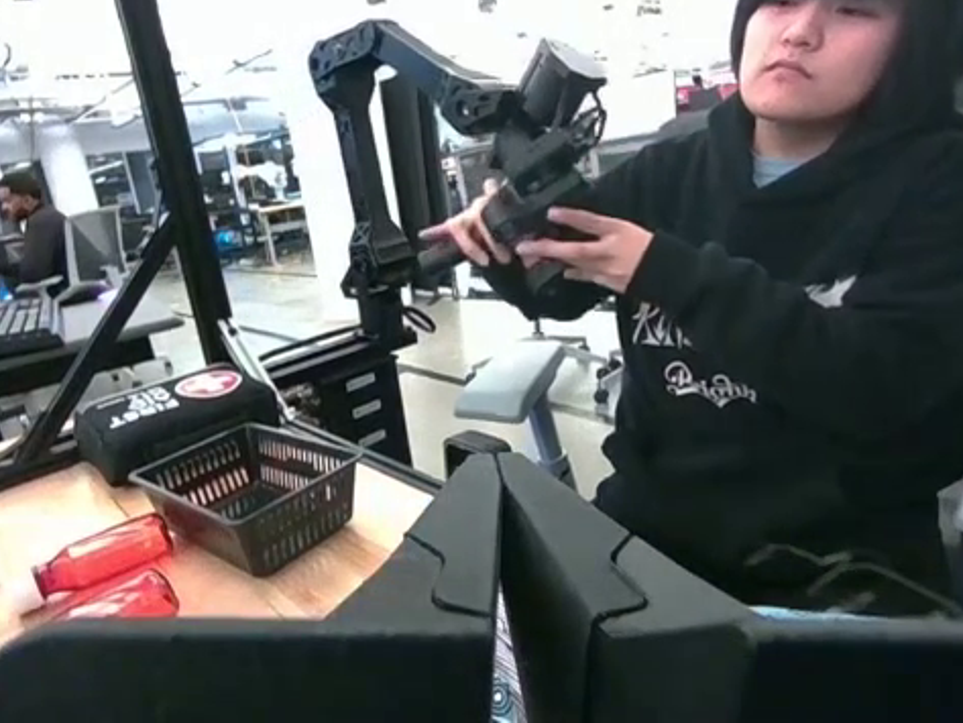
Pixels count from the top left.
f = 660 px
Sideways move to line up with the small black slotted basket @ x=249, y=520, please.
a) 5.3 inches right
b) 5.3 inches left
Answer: b) 5.3 inches left
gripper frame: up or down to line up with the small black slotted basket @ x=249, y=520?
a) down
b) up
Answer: a) down
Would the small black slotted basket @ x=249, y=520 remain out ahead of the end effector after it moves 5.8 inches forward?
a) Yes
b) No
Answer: a) Yes
